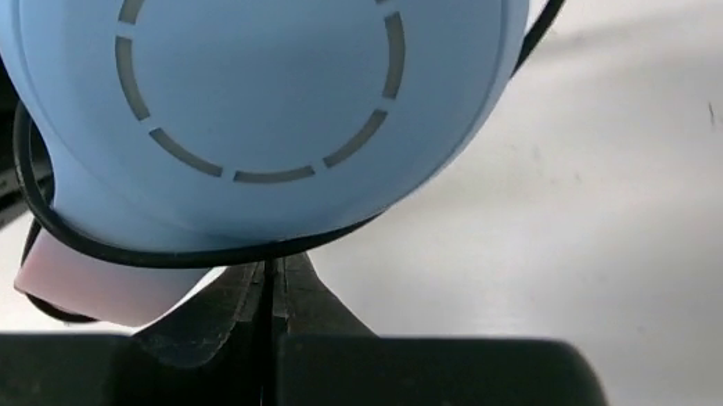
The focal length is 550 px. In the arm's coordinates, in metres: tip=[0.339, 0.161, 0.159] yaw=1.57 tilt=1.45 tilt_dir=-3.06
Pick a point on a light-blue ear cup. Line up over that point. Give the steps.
Light-blue ear cup: pixel (252, 38)
Going straight down, the gripper lands at: (455, 345)
Offset right in the image ~ 0.047 m (as if seen from straight overhead; perspective puts the point's pixel left of the landing spot)
Offset up in the image ~ -0.007 m (as if seen from straight overhead; perspective puts the point's pixel above the landing spot)
Image right, in the arm's axes = (cos(yaw), sin(yaw)) = (cos(1.57), sin(1.57)) = (0.001, 1.000)
Image up, in the arm's axes = (-sin(yaw), cos(yaw)) = (-1.000, 0.001)
Move = offset right * image right + offset up * image up = 0.047 * (0.001, 1.000) + (-0.007) * (-1.000, 0.001) = (0.007, 0.047) m
New position = tip + move = (0.339, 0.161) + (0.007, 0.047) = (0.346, 0.208) m
Distance to move = sqrt(0.007**2 + 0.047**2) = 0.048 m
Lined up already (within 0.02 m)? 0.048 >= 0.02, so no
